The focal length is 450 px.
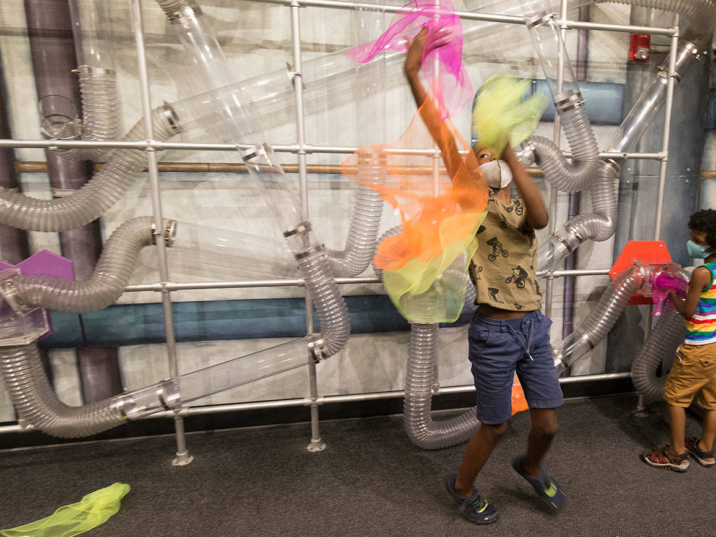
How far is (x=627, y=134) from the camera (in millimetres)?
1811

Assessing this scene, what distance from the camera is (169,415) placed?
5.71 feet

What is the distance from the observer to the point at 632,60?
1.93 metres

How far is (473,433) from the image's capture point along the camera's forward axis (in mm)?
1754

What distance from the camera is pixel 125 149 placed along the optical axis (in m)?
1.50

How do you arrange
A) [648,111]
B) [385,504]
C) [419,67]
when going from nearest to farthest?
[419,67] → [385,504] → [648,111]

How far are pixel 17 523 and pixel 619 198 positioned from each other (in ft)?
8.63

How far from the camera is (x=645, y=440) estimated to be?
1813mm

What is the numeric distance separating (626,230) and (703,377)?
2.47 ft

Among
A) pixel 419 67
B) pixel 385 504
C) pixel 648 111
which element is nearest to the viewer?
pixel 419 67

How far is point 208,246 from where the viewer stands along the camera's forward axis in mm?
1642

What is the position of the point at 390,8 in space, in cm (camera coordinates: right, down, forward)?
(10, -82, 141)

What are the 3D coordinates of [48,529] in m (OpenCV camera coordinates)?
(-0.96, 0.81, 1.40)

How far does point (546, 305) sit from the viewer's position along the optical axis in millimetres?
1917

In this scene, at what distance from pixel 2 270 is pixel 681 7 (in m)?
2.56

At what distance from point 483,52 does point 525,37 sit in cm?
18

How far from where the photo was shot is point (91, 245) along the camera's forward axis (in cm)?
176

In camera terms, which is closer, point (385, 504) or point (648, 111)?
point (385, 504)

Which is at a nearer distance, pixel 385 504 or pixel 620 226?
pixel 385 504

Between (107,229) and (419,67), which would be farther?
(107,229)

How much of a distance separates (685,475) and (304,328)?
1.52m

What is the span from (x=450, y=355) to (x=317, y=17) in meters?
1.50

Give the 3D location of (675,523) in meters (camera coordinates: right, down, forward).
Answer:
(0.98, 0.78, 1.38)
